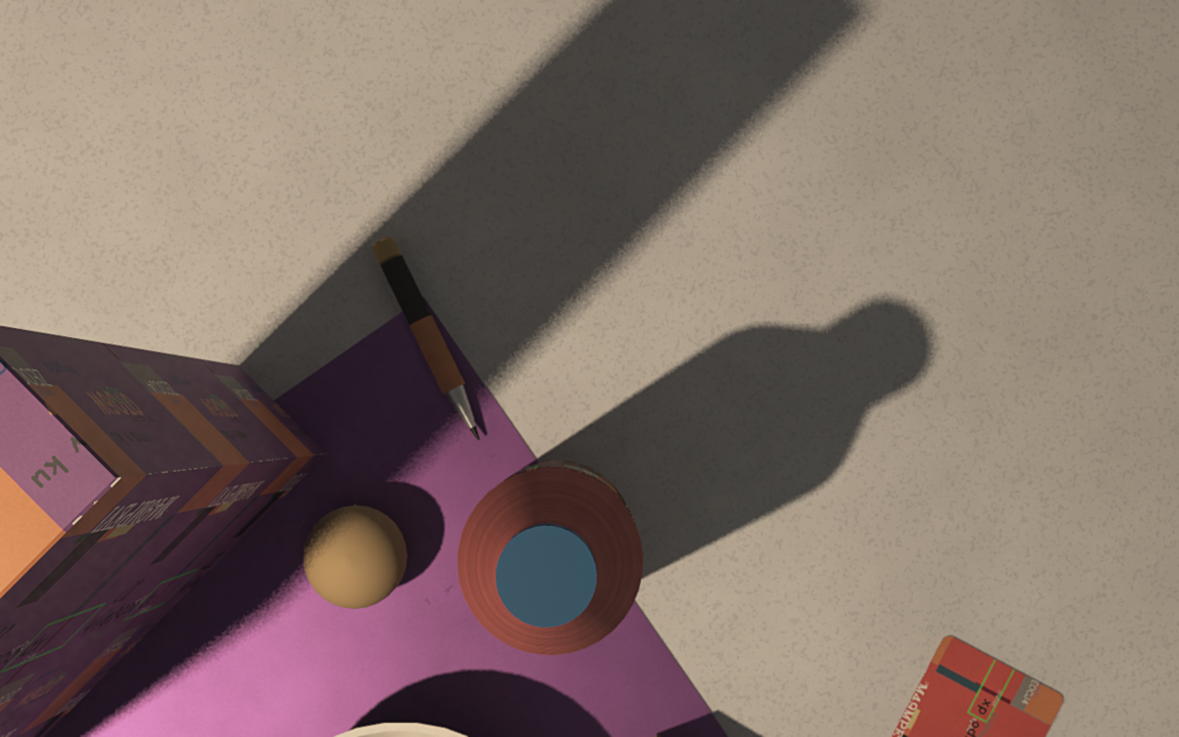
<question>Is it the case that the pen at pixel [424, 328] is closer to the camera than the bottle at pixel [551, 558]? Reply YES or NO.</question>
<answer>NO</answer>
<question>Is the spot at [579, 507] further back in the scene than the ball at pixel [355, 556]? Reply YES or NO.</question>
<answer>NO</answer>
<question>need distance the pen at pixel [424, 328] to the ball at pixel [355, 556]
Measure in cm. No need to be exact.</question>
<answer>10 cm</answer>
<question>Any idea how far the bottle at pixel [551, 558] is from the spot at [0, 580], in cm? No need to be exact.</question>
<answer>17 cm</answer>
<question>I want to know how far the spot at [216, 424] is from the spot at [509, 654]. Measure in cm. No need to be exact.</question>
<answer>19 cm</answer>
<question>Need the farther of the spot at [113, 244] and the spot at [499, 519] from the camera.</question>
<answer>the spot at [113, 244]</answer>
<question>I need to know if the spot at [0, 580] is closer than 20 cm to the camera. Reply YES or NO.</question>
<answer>NO</answer>
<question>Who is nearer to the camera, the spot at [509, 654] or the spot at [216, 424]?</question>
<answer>the spot at [216, 424]</answer>
